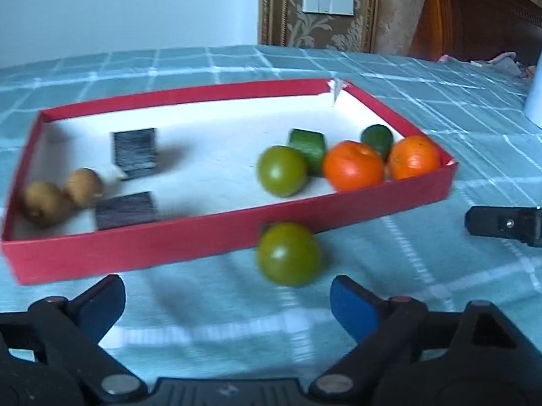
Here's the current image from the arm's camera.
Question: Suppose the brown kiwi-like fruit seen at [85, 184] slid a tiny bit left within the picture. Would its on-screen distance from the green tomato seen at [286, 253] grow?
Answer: yes

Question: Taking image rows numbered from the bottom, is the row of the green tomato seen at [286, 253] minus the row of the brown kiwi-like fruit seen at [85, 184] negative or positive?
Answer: negative

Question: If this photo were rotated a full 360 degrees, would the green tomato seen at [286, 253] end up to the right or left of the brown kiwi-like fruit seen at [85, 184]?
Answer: right

